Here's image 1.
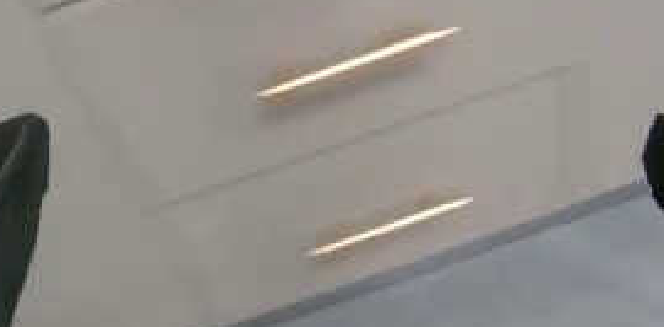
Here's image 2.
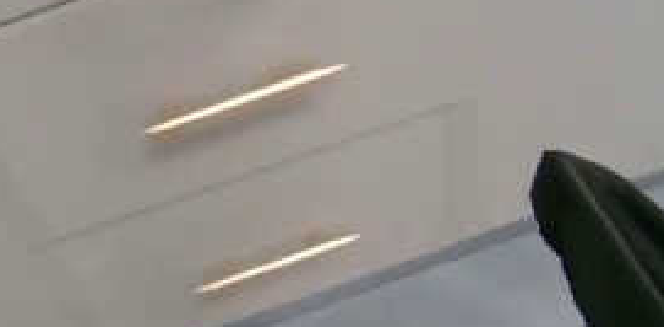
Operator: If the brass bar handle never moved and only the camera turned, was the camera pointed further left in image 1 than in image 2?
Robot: yes
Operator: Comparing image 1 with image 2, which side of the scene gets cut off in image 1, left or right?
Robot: right
